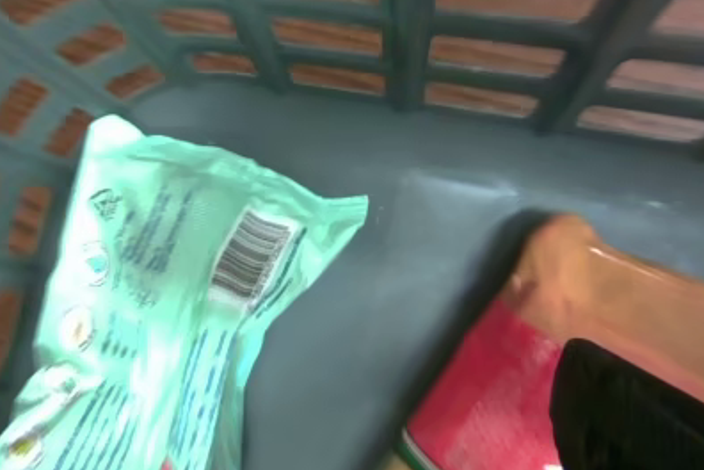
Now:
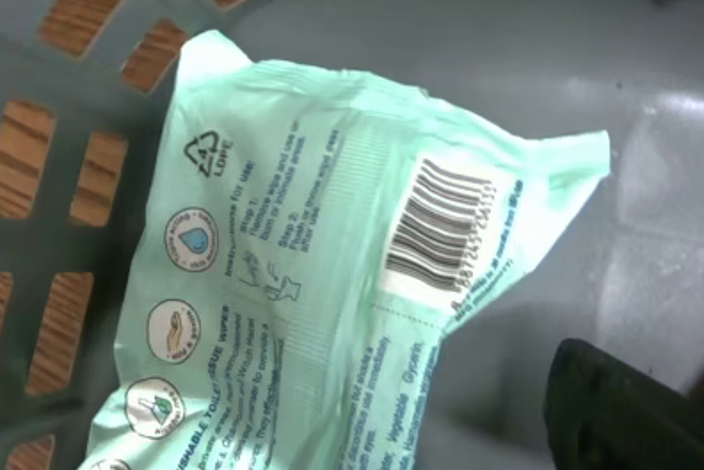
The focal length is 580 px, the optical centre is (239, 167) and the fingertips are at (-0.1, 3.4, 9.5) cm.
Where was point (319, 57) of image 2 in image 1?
[191, 132]
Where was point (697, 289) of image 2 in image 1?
[424, 299]
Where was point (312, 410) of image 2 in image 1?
[162, 379]
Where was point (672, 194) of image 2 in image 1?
[415, 238]
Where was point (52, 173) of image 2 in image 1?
out of view
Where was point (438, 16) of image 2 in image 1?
[266, 113]
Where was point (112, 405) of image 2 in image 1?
[32, 384]
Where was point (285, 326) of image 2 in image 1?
[147, 323]
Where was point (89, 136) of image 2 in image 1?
[21, 191]
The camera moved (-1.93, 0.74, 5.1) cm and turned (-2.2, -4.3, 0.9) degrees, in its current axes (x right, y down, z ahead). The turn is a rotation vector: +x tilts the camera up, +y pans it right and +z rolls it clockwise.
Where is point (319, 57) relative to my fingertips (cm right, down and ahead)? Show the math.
Match in image 1: (191, 132)
Lens distortion: small
Without the rotation = (191, 132) rotated by (2.2, 4.3, -0.9) degrees = (234, 110)
Shift in x = 234 - 319 = -85 px
Pixels from centre = 234 - 239 = -5 px
Depth = (focal length * move right - pixels from centre * move ahead) / shift = (580 * (-1.93) - (-5) * 5.1) / (-85) = (-1119.4 - (-25.5)) / (-85) = -1093.9 / (-85) = 12.9 cm
Right of the camera = (x - centre x) * depth / focal length = (319 - 239) * 12.9 / 580 = 1.8 cm
Down from the camera = (y - centre y) * depth / focal length = (57 - 167) * 12.9 / 580 = -2.4 cm
From the fingertips = (right, down, depth) - fingertips = (1.8, -2.4, 12.9) - (-0.1, 3.4, 9.5) = (1.9, -5.8, 3.4) cm
Would closing now pinch that exact spot? no
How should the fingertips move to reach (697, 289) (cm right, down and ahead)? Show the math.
Match in image 1: (424, 299)
Lens distortion: small
Without the rotation = (424, 299) rotated by (2.2, 4.3, -0.9) degrees = (473, 276)
Shift in x = 473 - 697 = -224 px
Pixels from centre = 473 - 239 = 234 px
Depth = (focal length * move right - pixels from centre * move ahead) / shift = (580 * (-1.93) - 234 * 5.1) / (-224) = (-1119.4 - 1193.4) / (-224) = -2312.8 / (-224) = 10.3 cm
Right of the camera ≈ 8.3 cm
Down from the camera ≈ 2.2 cm
From the fingertips = (right, down, depth) - fingertips = (8.3, 2.2, 10.3) - (-0.1, 3.4, 9.5) = (8.4, -1.2, 0.8) cm
Would closing now pinch that exact spot? no
